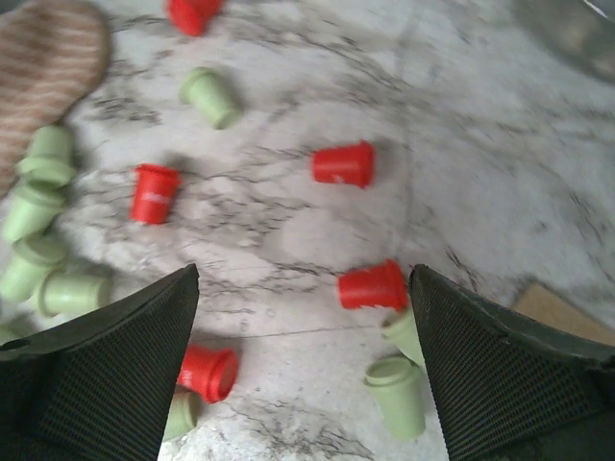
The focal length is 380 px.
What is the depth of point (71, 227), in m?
0.309
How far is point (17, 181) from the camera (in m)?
0.321
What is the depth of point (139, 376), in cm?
9.7
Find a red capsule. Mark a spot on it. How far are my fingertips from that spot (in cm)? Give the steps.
Where the fingertips would meet: at (295, 278), depth ~ 14.9 cm
Red capsule: at (372, 286), depth ~ 24.9 cm
Ahead = object depth - fingertip depth = 24.9 - 14.9 = 10.0 cm
Right of the fingertips ~ 4.7 cm
Down from the fingertips ~ 1.8 cm
Distance = sqrt(ahead**2 + right**2 + down**2) = sqrt(10.0**2 + 4.7**2 + 1.8**2) = 11.2 cm
